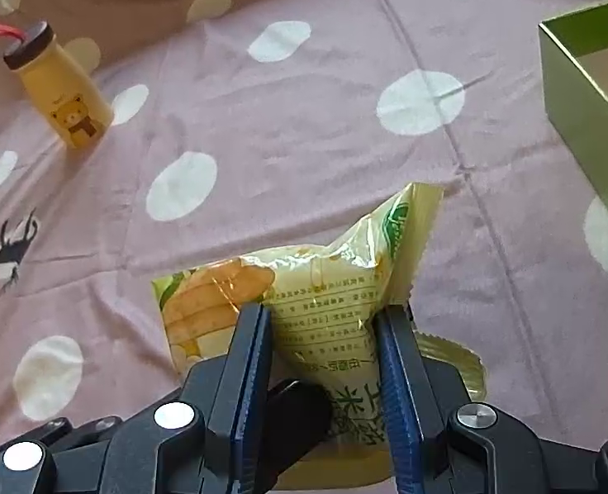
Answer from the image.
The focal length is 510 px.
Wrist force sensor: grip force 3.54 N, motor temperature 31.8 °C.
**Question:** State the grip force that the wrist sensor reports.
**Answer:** 3.54 N

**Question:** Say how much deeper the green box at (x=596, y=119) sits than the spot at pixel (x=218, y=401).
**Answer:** roughly 13.4 cm

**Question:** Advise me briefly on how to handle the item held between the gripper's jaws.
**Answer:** Grip gently to avoid crushing it.

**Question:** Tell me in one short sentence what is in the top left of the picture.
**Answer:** It is a small yellow bottle with a dark lid and a bear design.

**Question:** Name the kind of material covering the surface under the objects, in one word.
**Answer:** Fabric

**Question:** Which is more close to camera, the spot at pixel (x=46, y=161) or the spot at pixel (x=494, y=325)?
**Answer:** the spot at pixel (x=494, y=325)

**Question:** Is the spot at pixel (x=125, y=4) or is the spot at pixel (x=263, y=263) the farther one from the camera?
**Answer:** the spot at pixel (x=125, y=4)

